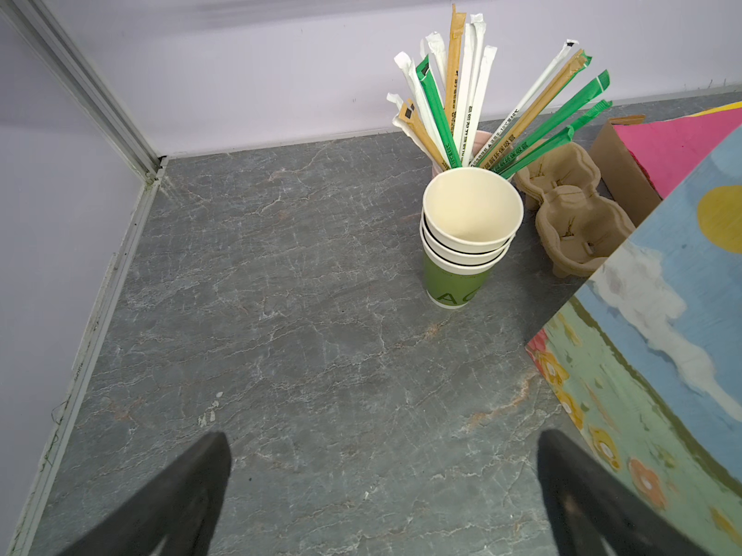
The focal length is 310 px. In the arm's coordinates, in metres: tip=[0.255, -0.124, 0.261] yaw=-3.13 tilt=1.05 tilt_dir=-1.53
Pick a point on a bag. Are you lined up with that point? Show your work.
Bag: pixel (695, 336)
Where the gripper would land, going straight down: (385, 483)
Gap right in the picture: about 0.177 m
Gap up in the picture: about 0.058 m
Picture right, in the arm's axes = (cos(yaw), sin(yaw)) = (cos(-3.13), sin(-3.13)) = (-1.000, -0.012)
Picture up, in the arm's axes = (-sin(yaw), cos(yaw)) = (0.012, -1.000)
Move = gap right * picture right + gap up * picture up = 0.177 * (-1.000, -0.012) + 0.058 * (0.012, -1.000) = (-0.176, -0.060) m
Goal = tip + move = (0.255, -0.124) + (-0.176, -0.060) = (0.079, -0.184) m
Distance to move = sqrt((-0.176)^2 + (-0.060)^2) = 0.186 m
Lined up (within 0.02 m)? 0.186 >= 0.02, so no
